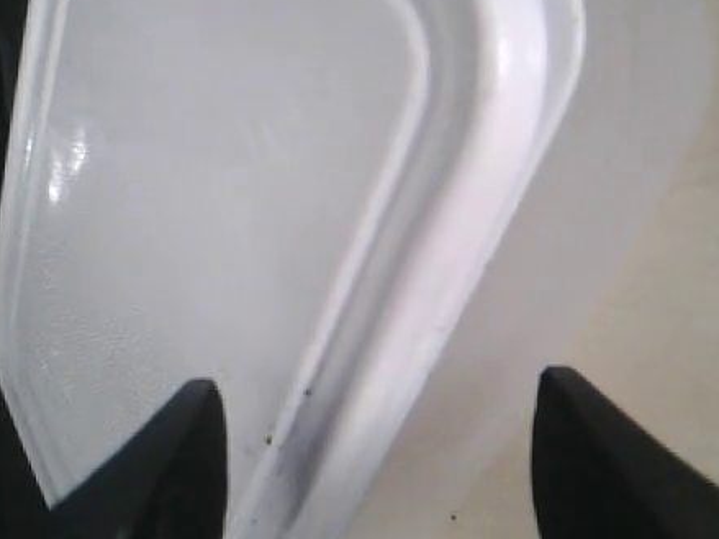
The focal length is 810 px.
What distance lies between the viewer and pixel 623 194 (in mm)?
153

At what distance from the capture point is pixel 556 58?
0.159 metres

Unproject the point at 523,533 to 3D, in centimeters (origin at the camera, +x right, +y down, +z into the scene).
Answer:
(3.6, 5.8, 18.2)

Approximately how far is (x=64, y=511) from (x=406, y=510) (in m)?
0.139

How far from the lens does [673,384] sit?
151 mm

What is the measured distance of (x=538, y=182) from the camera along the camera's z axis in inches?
6.57

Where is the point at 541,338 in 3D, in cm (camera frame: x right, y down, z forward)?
(3.8, 1.4, 17.1)

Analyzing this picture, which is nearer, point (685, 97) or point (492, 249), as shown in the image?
point (685, 97)

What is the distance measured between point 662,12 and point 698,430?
0.248ft

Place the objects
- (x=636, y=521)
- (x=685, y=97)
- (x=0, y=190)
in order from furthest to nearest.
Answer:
(x=0, y=190) → (x=685, y=97) → (x=636, y=521)

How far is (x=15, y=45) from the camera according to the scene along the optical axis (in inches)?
10.84

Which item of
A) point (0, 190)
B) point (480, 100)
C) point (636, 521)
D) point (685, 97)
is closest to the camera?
point (636, 521)

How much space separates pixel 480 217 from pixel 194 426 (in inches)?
3.65

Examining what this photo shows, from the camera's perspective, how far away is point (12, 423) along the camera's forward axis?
295 mm

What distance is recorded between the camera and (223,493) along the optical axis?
118 mm

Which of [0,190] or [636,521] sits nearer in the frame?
[636,521]

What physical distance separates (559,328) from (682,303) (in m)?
0.028

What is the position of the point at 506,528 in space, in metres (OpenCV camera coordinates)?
(0.033, 0.058, 0.185)

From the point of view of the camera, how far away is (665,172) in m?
0.146

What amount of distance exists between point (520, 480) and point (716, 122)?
88 mm

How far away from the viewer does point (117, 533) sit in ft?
0.256

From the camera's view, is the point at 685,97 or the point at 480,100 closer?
the point at 685,97
